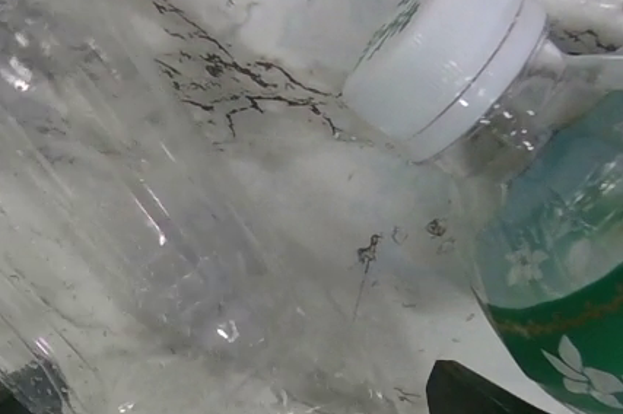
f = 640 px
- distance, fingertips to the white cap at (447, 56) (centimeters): 8.6
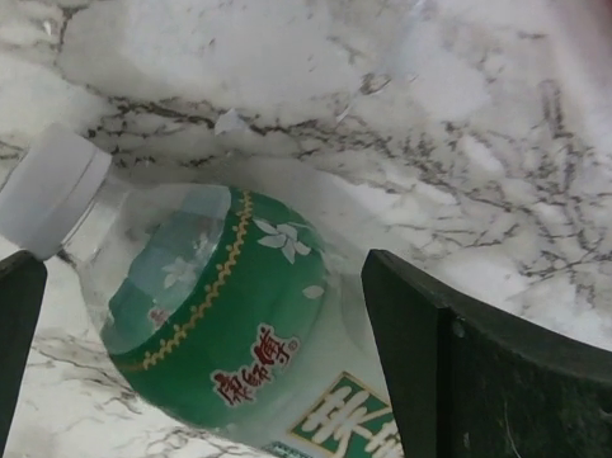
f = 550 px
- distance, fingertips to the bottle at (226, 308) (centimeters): 3.2
